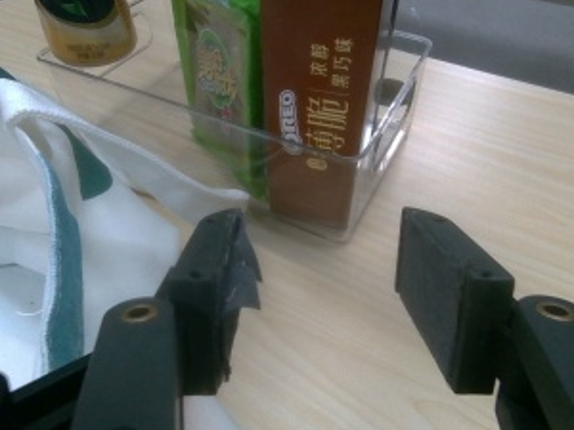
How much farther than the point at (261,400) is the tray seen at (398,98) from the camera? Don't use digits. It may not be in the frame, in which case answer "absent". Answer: Five centimetres
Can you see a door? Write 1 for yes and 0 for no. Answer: 0
